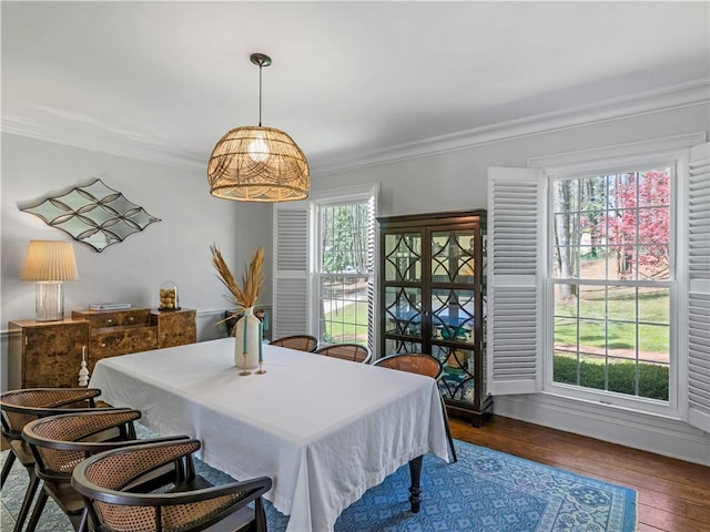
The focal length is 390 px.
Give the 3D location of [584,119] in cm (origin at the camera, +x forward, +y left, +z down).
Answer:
(321, -188, -121)

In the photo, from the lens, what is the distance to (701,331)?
8.81 ft

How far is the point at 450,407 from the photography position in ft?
11.7

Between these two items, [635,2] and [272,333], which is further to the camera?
[272,333]

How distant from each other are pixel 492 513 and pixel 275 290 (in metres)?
3.62

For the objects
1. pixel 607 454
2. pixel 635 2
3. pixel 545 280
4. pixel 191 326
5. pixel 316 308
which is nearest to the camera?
pixel 635 2

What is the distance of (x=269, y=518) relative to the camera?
2158 mm

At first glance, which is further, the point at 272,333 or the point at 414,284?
the point at 272,333

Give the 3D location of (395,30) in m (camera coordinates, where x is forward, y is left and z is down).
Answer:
(2.12, -0.22, -1.28)

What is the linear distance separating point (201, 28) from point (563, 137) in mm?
2898

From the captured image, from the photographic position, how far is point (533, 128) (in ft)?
11.3

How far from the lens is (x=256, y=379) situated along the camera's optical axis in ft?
7.18

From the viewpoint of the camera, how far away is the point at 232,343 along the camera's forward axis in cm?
316

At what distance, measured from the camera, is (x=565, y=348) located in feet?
11.3

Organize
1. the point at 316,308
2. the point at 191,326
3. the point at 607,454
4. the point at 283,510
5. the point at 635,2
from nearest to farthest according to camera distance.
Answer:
the point at 283,510 < the point at 635,2 < the point at 607,454 < the point at 191,326 < the point at 316,308

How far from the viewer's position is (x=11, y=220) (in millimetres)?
3369

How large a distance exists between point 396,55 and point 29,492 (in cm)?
306

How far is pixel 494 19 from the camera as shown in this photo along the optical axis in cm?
202

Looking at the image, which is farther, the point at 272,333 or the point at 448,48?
the point at 272,333

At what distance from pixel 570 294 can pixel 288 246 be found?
3.25 metres

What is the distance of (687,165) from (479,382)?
7.44 feet

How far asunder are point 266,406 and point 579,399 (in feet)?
9.16

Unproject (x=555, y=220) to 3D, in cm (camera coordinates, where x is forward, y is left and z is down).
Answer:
(349, -179, -41)
